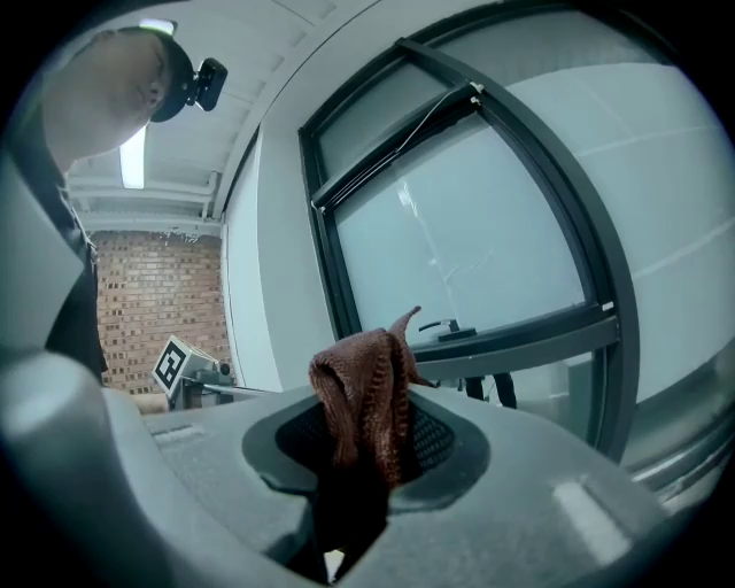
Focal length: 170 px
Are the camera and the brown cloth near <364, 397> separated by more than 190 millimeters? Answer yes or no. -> No
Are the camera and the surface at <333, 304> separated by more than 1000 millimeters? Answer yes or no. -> No
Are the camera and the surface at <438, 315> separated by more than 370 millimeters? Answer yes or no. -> Yes
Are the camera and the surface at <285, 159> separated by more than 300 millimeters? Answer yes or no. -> Yes
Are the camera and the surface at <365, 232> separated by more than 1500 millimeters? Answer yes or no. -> No
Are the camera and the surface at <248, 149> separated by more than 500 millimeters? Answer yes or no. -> Yes
